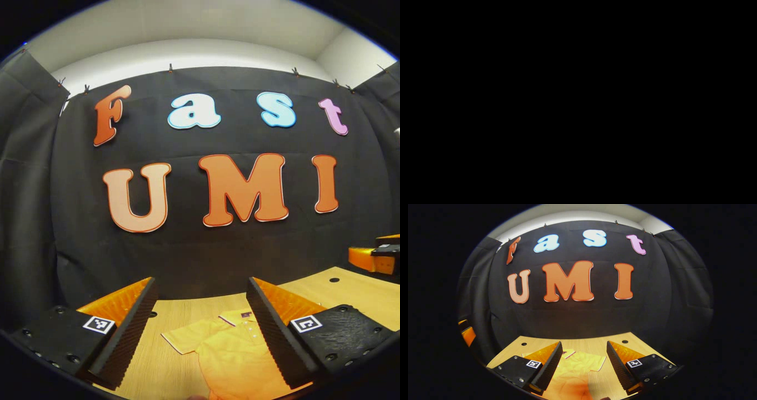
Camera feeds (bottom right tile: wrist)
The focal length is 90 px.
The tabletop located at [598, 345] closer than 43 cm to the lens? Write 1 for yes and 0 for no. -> 0
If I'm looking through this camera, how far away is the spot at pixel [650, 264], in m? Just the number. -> 0.56
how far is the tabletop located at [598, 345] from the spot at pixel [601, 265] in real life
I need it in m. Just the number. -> 0.67
